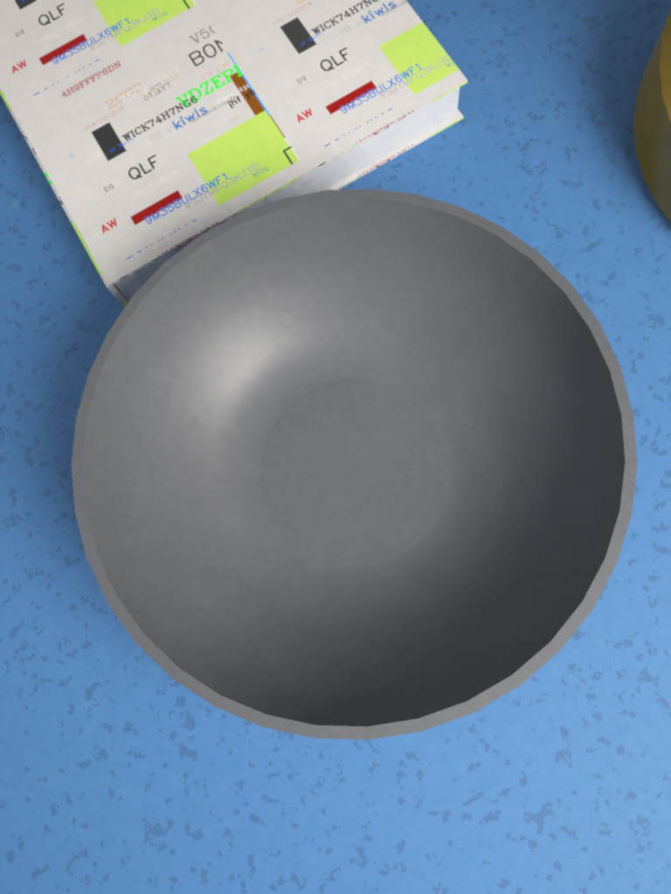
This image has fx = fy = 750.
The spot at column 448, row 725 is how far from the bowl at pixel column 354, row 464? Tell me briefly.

8.2 cm or so.

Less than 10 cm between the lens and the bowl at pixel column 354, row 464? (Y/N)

N

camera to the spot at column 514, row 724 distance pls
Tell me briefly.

Maybe 21.7 cm.

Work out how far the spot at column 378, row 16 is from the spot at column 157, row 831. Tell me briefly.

Straight line: 27.1 cm.

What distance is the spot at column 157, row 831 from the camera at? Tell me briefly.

That's 21.9 cm.

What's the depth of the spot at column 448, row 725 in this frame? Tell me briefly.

21.9 cm, roughly.

